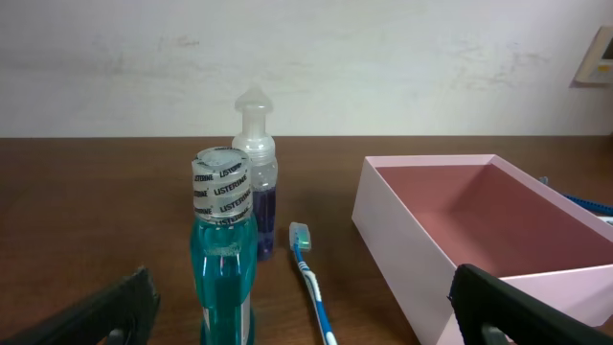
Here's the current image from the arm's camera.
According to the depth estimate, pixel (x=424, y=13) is 583 mm from the camera.
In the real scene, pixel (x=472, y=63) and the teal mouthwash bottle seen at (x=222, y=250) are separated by 691 mm, point to point.
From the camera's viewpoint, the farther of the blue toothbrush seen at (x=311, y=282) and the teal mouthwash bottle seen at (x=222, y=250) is the blue toothbrush.
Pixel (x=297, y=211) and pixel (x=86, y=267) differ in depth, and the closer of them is pixel (x=86, y=267).
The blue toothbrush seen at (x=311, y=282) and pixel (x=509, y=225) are 275 mm apart.
